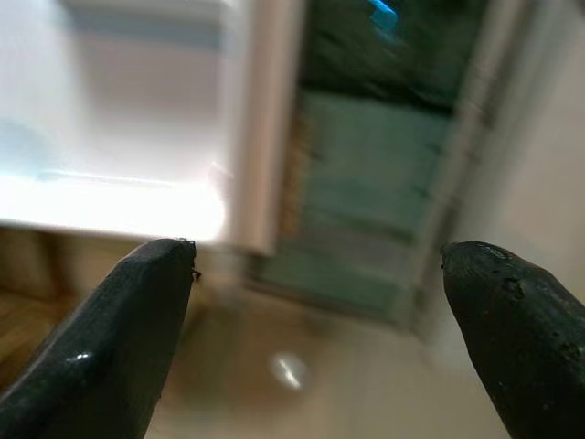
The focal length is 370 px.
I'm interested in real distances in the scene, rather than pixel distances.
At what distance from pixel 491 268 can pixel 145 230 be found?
32.8 cm

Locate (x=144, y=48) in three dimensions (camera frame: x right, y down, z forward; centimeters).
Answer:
(-12.8, -14.6, 31.6)

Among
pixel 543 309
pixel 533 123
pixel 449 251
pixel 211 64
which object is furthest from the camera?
pixel 533 123

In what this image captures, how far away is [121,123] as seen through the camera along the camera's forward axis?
1.142 feet

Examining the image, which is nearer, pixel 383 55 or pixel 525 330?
pixel 525 330

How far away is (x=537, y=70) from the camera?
0.81m

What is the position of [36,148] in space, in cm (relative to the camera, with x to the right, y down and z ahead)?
(-25.5, -6.8, 36.4)

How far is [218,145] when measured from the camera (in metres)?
0.35

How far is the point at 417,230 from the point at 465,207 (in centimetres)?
14.7

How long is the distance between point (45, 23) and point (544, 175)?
3.041 ft

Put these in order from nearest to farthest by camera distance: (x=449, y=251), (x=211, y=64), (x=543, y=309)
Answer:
(x=543, y=309)
(x=449, y=251)
(x=211, y=64)

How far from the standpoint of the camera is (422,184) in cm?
100.1

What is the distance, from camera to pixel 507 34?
0.84 metres

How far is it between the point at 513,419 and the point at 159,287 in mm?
74

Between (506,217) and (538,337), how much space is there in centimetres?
91.1

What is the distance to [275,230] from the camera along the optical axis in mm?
413

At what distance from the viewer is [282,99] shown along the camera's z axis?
332mm

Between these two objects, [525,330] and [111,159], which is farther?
[111,159]

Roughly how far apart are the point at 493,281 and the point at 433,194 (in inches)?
39.00

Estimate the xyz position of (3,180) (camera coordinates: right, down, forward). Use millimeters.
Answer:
(-298, -38, 378)

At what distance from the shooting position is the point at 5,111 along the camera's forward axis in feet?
1.15

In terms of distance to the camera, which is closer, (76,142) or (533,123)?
(76,142)

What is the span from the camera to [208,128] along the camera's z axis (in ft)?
1.13
